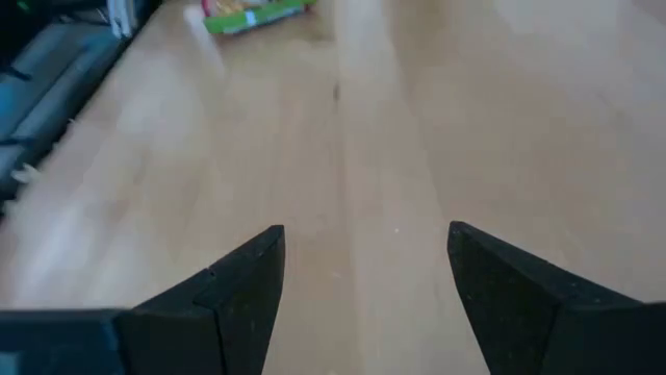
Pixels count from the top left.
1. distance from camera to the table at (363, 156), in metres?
I'd estimate 0.207 m.
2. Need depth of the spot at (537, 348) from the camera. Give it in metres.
Depth: 0.067 m.
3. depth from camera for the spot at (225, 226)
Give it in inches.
Somewhere near 7.5 in.
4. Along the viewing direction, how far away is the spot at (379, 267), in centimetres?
15.9 cm, roughly.
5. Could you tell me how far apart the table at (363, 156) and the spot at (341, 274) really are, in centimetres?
Roughly 7.7 cm.
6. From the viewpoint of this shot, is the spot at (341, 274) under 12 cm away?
no
